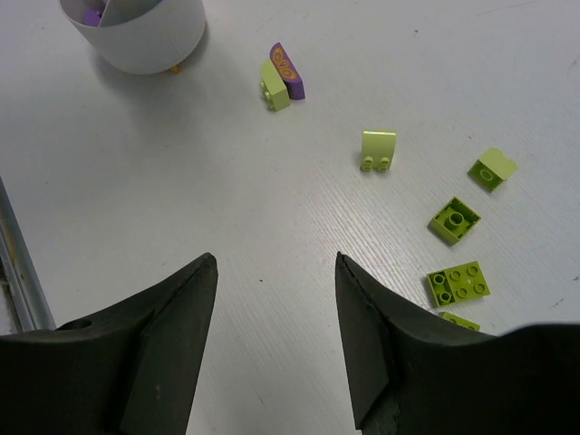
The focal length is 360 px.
> Distance of the lime bricks seen at (379, 149) from camera < 83 cm?
(1) Yes
(2) No
(1) Yes
> Does pixel (558, 123) fall at a range of less than 60 cm from the camera?
(1) Yes
(2) No
(1) Yes
> how far away is pixel (284, 345) from the camera in this shot
(1) 34.4 cm
(2) 19.3 cm
(1) 34.4 cm
> Of the two, pixel (323, 197) and pixel (5, 198), which is closest to the camera?
(1) pixel (323, 197)
(2) pixel (5, 198)
(1) pixel (323, 197)
> Judging from the image, how far is pixel (5, 198) from the lime bricks seen at (379, 149)?
(1) 93.7 cm
(2) 45.6 cm
(3) 394.9 cm
(4) 192.3 cm
(2) 45.6 cm
